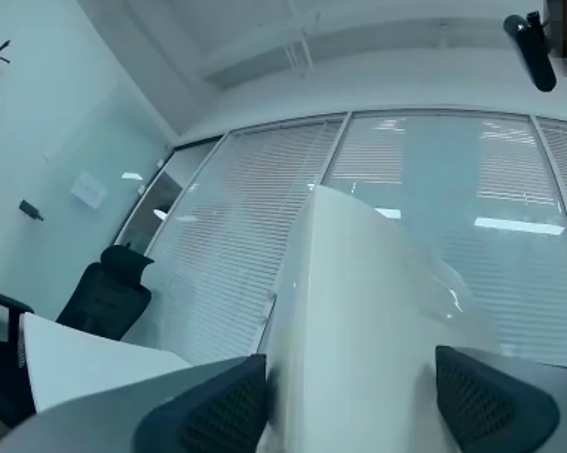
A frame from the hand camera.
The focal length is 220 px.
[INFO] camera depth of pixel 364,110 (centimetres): 119.2
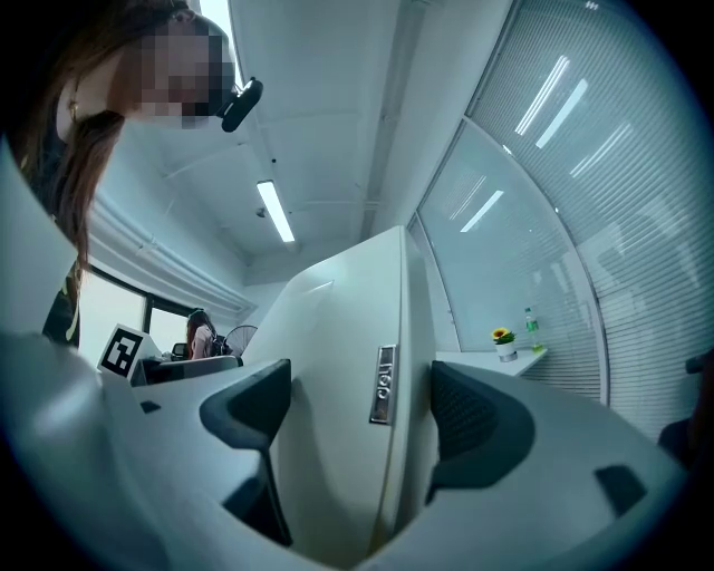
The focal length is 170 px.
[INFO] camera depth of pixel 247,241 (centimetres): 304.2
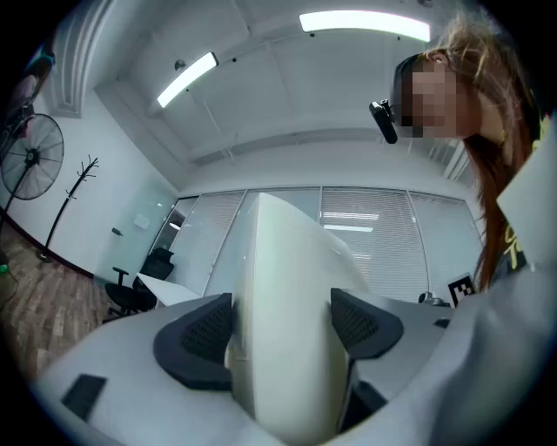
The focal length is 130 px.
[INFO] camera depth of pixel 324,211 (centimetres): 134.2
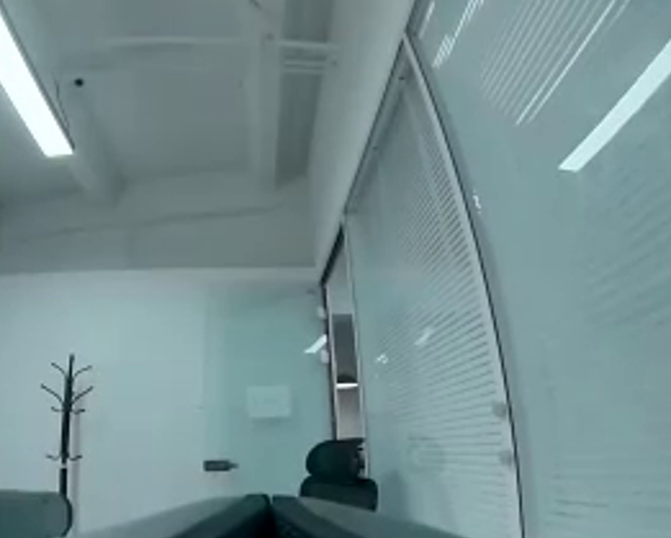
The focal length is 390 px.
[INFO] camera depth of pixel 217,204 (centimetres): 316.9
